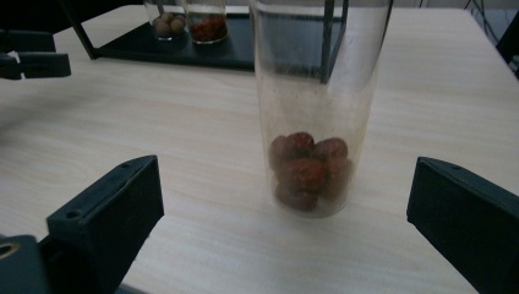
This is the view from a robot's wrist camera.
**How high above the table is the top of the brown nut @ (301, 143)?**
73 mm

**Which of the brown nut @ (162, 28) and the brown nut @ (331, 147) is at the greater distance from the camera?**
the brown nut @ (162, 28)

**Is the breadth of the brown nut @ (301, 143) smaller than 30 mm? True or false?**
true

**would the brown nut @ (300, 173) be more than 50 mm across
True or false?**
false

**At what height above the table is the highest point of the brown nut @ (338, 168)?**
54 mm

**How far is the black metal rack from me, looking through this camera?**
398 mm

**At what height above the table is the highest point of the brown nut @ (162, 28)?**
36 mm

